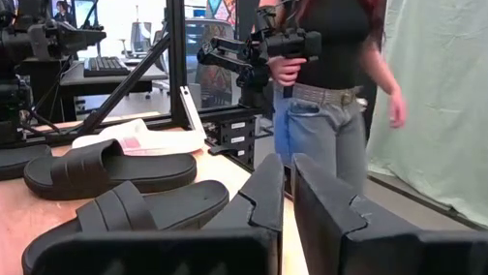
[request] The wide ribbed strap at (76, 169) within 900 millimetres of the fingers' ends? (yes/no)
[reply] yes
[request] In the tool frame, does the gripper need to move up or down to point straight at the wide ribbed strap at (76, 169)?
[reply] down
